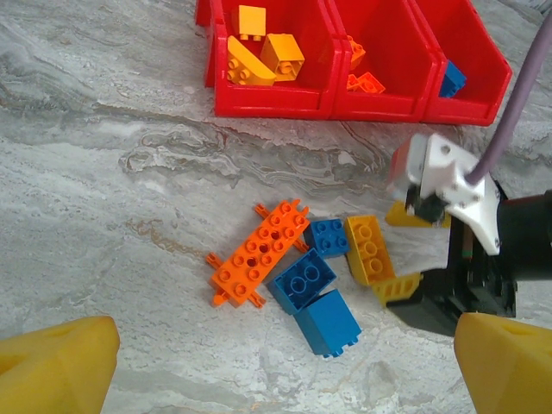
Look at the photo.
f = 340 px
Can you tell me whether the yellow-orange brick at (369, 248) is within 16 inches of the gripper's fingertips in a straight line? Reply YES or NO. YES
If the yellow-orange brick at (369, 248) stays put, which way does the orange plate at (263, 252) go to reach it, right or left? right
